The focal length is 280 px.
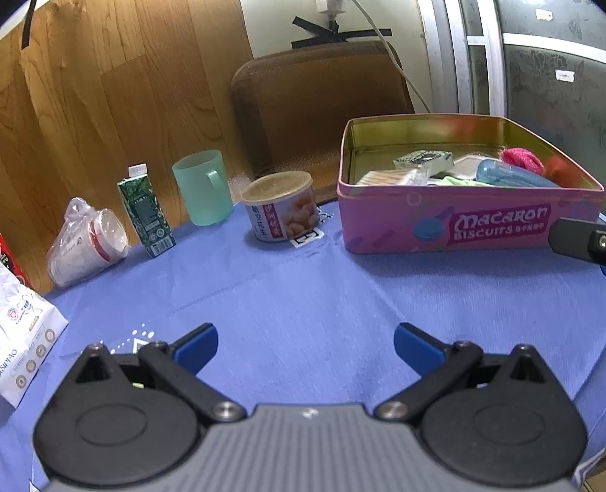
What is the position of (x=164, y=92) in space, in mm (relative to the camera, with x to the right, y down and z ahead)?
(-245, -280, 367)

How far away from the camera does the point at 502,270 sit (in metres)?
0.209

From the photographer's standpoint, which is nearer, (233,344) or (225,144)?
(233,344)

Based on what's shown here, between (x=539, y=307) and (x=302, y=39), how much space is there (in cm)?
53.9

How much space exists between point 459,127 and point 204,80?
45.6cm

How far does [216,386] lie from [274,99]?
0.437 m

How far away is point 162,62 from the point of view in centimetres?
33.5

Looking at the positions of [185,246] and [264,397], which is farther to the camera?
[185,246]

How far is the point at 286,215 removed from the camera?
0.297 m

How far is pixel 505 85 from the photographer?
37.0 cm

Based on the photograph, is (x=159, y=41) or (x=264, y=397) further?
(x=159, y=41)

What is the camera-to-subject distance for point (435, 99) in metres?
0.557

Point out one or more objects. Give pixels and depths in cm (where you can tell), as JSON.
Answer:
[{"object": "small patterned packet", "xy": [424, 159], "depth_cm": 32.6}, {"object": "small green carton", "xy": [146, 215], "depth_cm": 33.9}, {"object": "round snack can", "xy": [282, 206], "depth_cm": 29.0}, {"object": "green mug", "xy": [204, 187], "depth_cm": 36.6}, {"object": "white tissue pack", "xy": [22, 340]}, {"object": "tabletop", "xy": [303, 295], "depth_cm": 23.7}]

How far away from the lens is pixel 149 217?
1.125ft

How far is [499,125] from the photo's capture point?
388mm

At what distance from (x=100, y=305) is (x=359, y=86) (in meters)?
0.562

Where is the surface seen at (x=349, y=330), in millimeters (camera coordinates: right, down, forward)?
(29, 52, 198)

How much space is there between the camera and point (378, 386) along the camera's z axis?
160mm
